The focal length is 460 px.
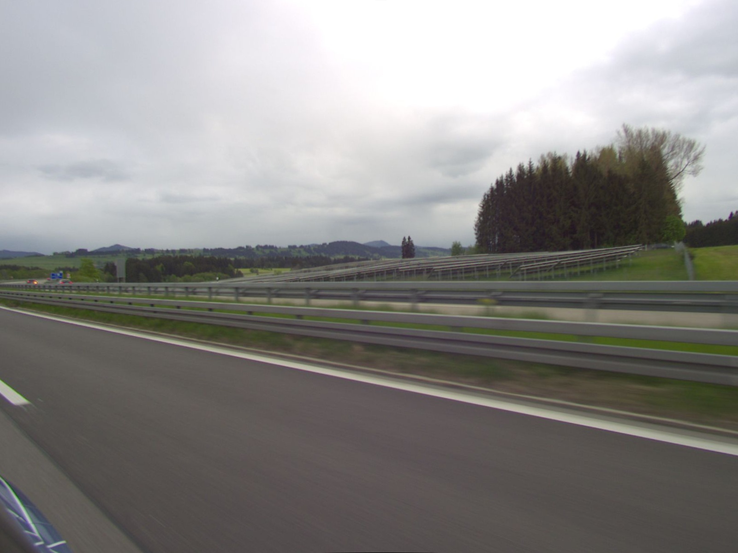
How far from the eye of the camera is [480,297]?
990 centimetres

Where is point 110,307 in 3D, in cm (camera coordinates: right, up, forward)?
(-968, -114, 1761)

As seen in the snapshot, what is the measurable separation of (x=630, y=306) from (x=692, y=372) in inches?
131

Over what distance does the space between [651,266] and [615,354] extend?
5603 centimetres

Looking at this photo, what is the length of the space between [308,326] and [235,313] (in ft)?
13.5

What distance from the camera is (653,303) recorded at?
7.69 meters

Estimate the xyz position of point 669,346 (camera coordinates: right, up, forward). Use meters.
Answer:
(3.90, -0.88, 5.86)

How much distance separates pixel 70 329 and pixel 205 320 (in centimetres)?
639

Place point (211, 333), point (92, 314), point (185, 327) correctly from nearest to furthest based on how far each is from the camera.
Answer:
point (211, 333) → point (185, 327) → point (92, 314)

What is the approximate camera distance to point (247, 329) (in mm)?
11187

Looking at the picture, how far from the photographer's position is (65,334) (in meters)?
14.2

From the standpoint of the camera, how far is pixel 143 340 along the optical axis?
487 inches

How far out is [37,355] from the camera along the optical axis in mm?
9842

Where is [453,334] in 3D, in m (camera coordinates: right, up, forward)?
(1.28, -0.85, 6.89)

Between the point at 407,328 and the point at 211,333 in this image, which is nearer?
the point at 407,328

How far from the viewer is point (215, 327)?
12078mm

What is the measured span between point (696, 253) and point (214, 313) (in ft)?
178

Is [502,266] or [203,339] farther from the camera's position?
[502,266]

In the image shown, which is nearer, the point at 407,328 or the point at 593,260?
the point at 407,328

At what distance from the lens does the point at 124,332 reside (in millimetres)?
14218

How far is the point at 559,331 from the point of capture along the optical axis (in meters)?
6.02

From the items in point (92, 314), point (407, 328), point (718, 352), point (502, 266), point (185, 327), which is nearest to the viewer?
point (718, 352)

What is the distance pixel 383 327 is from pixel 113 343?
7.27 m
